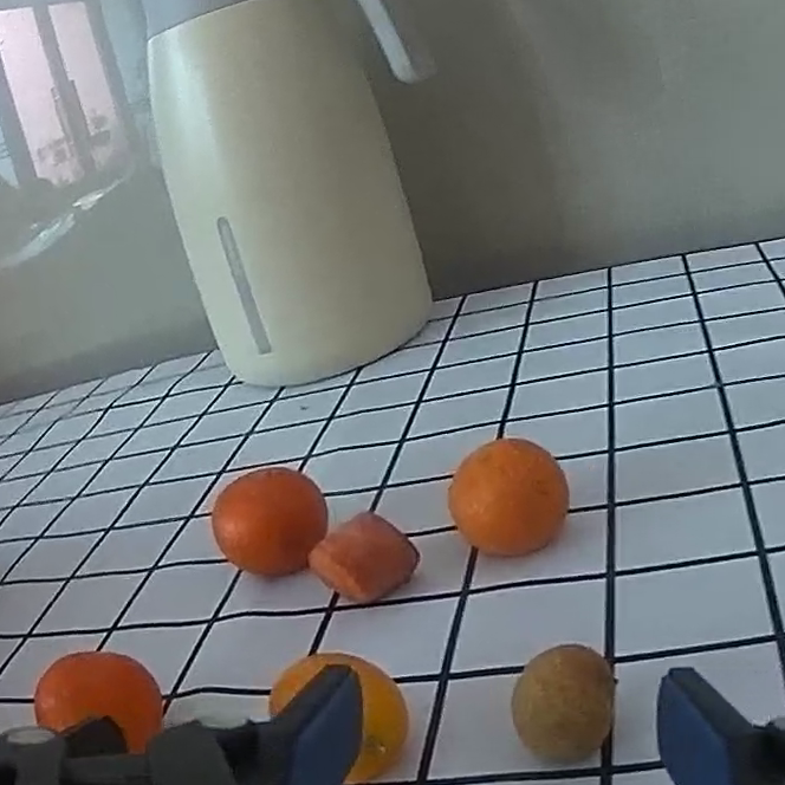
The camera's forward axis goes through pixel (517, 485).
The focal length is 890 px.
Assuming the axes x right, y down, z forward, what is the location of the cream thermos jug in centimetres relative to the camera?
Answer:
(-12.5, -17.5, 42.5)
